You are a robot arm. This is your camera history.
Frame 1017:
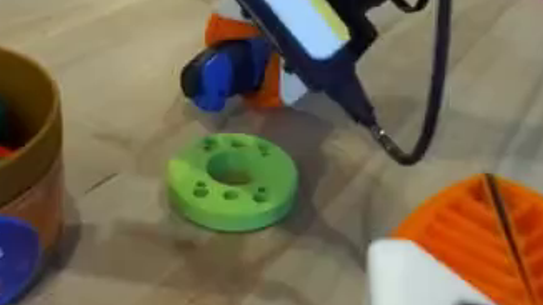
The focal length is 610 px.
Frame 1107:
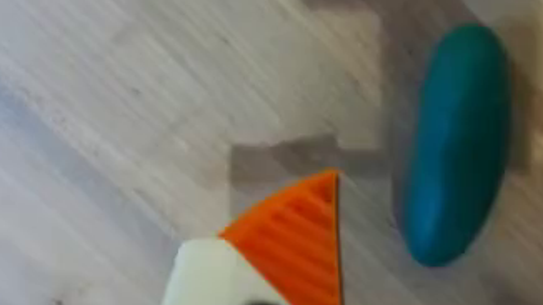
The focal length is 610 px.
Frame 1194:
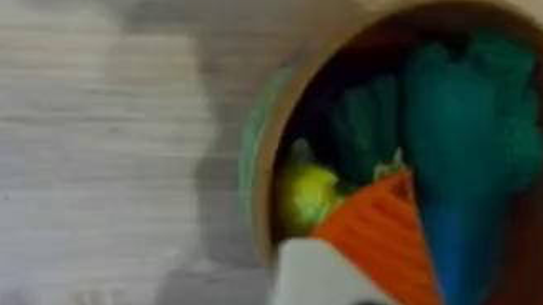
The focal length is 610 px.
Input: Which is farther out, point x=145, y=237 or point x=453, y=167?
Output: Point x=145, y=237.
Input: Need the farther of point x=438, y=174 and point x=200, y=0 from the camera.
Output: Point x=200, y=0.
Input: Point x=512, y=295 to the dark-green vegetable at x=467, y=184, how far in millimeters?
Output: 60 millimetres.
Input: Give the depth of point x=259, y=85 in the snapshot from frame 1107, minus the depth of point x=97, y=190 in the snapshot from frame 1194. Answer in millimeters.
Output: -46 millimetres.
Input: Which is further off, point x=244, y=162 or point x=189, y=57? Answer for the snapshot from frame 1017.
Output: Point x=189, y=57.
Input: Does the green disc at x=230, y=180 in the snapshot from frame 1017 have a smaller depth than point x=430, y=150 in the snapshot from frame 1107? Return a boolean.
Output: False
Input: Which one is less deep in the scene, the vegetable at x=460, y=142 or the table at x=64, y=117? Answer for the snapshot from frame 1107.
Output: The vegetable.
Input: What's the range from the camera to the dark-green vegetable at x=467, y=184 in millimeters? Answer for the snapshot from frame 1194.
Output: 214 millimetres.
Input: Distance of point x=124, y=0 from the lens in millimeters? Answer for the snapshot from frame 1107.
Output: 224 millimetres.
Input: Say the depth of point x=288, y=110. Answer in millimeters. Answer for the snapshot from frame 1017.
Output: 521 millimetres.
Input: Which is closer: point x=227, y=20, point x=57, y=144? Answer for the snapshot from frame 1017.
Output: Point x=57, y=144.
